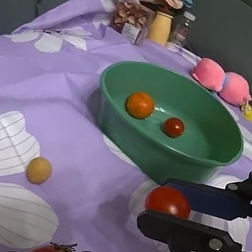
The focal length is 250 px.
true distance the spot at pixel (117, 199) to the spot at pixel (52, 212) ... 6.7 centimeters
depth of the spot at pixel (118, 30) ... 70.5 centimeters
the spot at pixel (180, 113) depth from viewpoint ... 42.1 centimeters
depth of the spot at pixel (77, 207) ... 23.6 centimeters
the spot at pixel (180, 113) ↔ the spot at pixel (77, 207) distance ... 25.3 centimeters
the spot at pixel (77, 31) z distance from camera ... 64.2 centimeters
